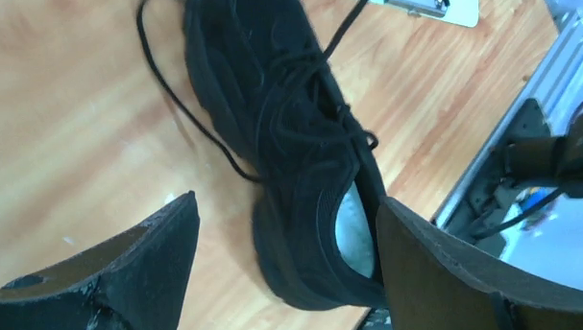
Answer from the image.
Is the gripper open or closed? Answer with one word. Open
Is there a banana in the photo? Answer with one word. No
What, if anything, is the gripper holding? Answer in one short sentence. The gripper does not appear to be holding anything.
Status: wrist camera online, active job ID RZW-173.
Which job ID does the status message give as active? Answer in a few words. RZW-173
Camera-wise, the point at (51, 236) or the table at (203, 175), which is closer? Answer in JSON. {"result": "point at (51, 236)"}
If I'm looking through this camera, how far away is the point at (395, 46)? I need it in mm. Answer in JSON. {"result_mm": 429}
